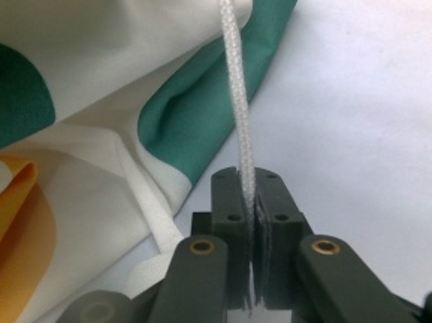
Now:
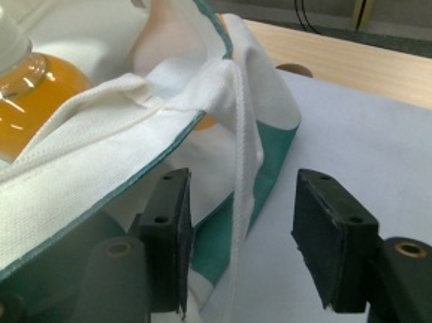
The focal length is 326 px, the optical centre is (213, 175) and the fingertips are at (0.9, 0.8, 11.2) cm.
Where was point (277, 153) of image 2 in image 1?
[273, 13]
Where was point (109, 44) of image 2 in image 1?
out of view
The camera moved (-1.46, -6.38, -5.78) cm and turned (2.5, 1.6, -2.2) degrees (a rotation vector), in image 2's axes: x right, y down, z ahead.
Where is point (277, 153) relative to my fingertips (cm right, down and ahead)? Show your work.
Match in image 1: (273, 13)
Lens distortion: small
Corrected for the turn = (273, 13) rotated by (-2.5, -1.6, 2.2) degrees = (268, 33)
Disparity in y = 33 − 153 = -120 px
Pixels from centre = 33 − 175 = -142 px
Depth = (focal length × move down − pixels from centre × move ahead) / disparity = (326 × (-6.38) − (-142) × (-5.78)) / (-120) = (-2079.88 − 820.76) / (-120) = -2900.64 / (-120) = 24.2 cm
Right of the camera = (x − centre x) × depth / focal length = (277 − 213) × 24.2 / 326 = 4.8 cm
Down from the camera = (y − centre y) × depth / focal length = (153 − 175) × 24.2 / 326 = -1.6 cm
Offset = (right, down, depth) − fingertips = (4.8, -1.6, 24.2) − (0.9, 0.8, 11.2) = (3.9, -2.4, 13.0) cm
Between the fingers? no
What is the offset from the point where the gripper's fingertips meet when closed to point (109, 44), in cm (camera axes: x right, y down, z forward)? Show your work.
Match in image 1: out of view, so can't triangulate
Depth by eye ≈ 20.2 cm
Right of the camera = (x − centre x) × depth / focal length = (109 − 213) × 20.2 / 326 = -6.4 cm
Down from the camera = (y − centre y) × depth / focal length = (44 − 175) × 20.2 / 326 = -8.1 cm
Offset = (right, down, depth) − fingertips = (-6.4, -8.1, 20.2) − (0.9, 0.8, 11.2) = (-7.3, -8.9, 9.0) cm
Between the fingers? no
